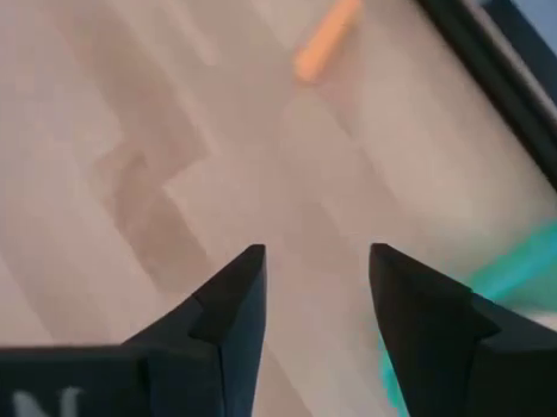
Is the orange block at (327, 37) less than 30 cm from where the fingers end? -> Yes.
